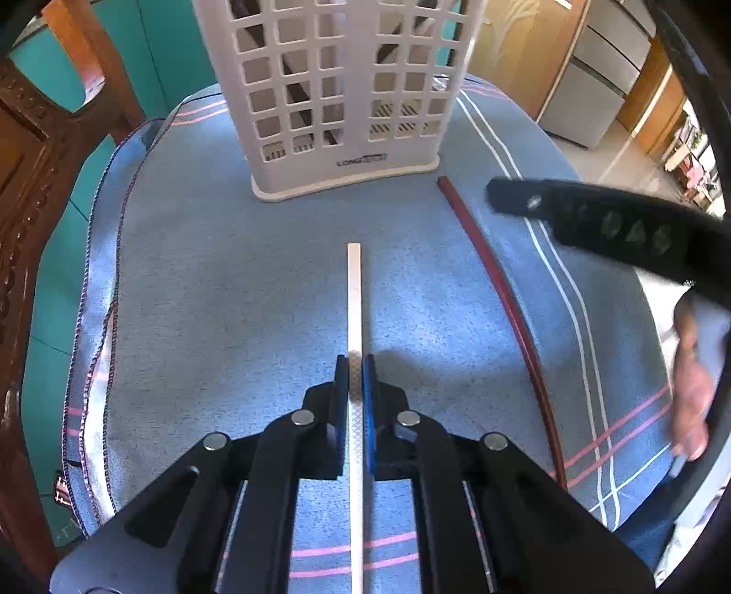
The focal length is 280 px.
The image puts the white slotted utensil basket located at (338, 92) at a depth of 11.4 cm.
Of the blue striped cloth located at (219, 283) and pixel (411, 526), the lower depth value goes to pixel (411, 526).
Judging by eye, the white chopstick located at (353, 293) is 13.8 cm from the camera.
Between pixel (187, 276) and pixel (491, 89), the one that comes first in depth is pixel (187, 276).
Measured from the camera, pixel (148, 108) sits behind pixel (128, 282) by 57.4 cm.
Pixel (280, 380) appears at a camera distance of 12.0 cm.
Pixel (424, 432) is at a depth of 6.9 cm.
